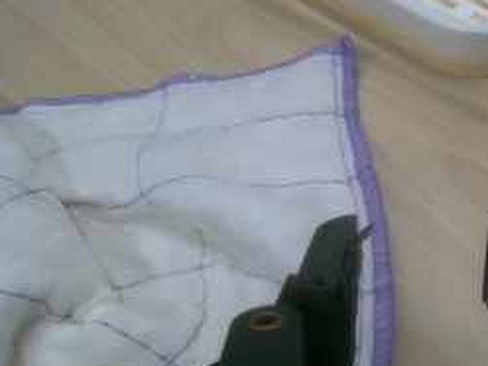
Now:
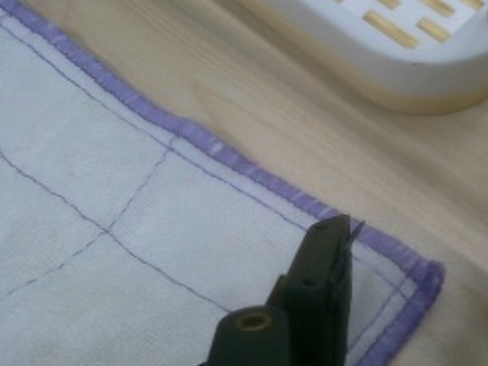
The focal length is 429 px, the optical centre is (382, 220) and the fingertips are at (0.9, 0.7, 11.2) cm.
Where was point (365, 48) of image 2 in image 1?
[430, 23]
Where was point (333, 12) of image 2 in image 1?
out of view
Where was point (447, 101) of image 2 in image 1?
out of view
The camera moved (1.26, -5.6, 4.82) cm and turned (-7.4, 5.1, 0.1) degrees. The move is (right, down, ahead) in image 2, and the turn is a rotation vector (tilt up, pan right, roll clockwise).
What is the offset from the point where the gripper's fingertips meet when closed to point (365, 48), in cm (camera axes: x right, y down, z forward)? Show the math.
Same point in image 1: (430, 23)
Lens distortion: small
Corrected for the turn = (430, 23) rotated by (7.4, -5.1, -0.1) degrees = (393, -47)
Parallax in y = -47 - 48 = -95 px
Pixels from centre = -47 - 220 = -267 px
Depth = (focal length * move down - pixels from centre * move ahead) / parallax = (429 * (-5.6) - (-267) * 4.82) / (-95) = (-2402.4 - (-1286.94)) / (-95) = -1115.46 / (-95) = 11.7 cm
Right of the camera = (x - centre x) * depth / focal length = (365 - 382) * 11.7 / 429 = -0.5 cm
Down from the camera = (y - centre y) * depth / focal length = (48 - 220) * 11.7 / 429 = -4.7 cm
From the fingertips = (right, down, depth) - fingertips = (-0.5, -4.7, 11.7) - (0.9, 0.7, 11.2) = (-1.4, -5.4, 0.5) cm
Is that point where the fingertips would close? no
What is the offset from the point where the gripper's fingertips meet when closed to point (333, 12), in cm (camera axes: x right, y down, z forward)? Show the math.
Same point in image 1: out of view, so can't triangulate
Depth by eye ≈ 12.6 cm
Right of the camera = (x - centre x) * depth / focal length = (333 - 382) * 12.6 / 429 = -1.4 cm
Down from the camera = (y - centre y) * depth / focal length = (12 - 220) * 12.6 / 429 = -6.1 cm
From the fingertips = (right, down, depth) - fingertips = (-1.4, -6.1, 12.6) - (0.9, 0.7, 11.2) = (-2.3, -6.8, 1.4) cm
Is that point where the fingertips would close? no
